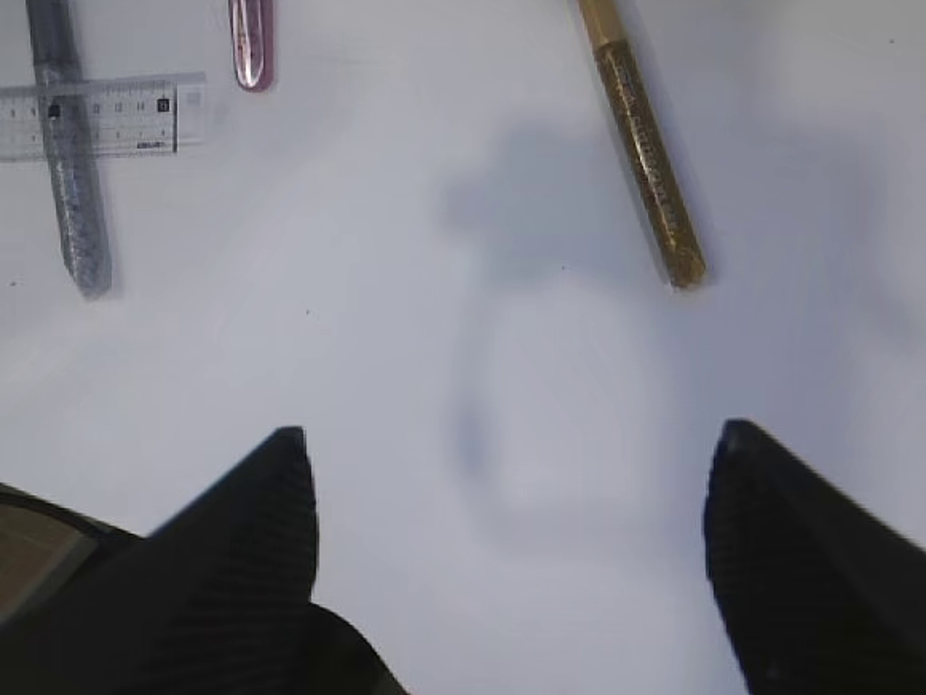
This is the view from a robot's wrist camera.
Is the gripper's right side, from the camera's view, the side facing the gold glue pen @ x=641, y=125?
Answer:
Yes
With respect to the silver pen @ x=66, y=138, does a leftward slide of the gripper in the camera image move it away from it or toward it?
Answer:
Toward it
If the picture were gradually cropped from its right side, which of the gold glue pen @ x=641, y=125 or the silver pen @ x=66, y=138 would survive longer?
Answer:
The silver pen
